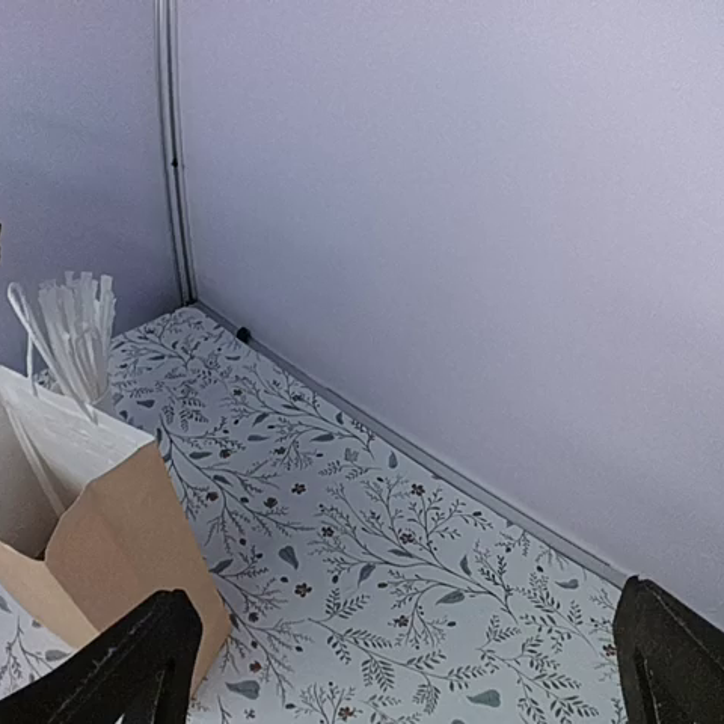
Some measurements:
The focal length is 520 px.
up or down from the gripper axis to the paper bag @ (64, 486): down
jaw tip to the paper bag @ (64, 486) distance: 44 centimeters
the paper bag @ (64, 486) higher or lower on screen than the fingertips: higher
